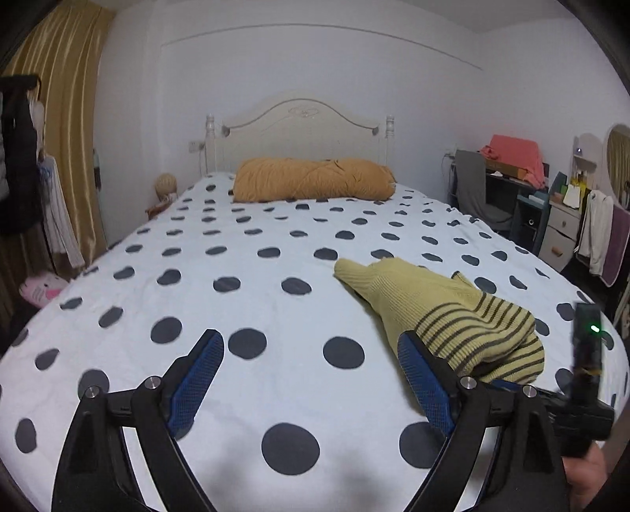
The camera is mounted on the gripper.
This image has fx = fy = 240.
Of the point at column 271, row 107 and the point at column 395, row 223, the lower depth value goes to the point at column 395, row 223.
Of the pair the point at column 241, row 87 and the point at column 238, row 408, the one farther out is the point at column 241, row 87.
The Euclidean distance from the point at column 395, row 223 to the point at column 271, row 107 measures 52.8 inches.
Relative to the point at column 141, row 90, the point at column 426, row 113 is further back by 20.9 inches.
The photo places the point at column 196, row 194 at a depth of 46.3 inches.
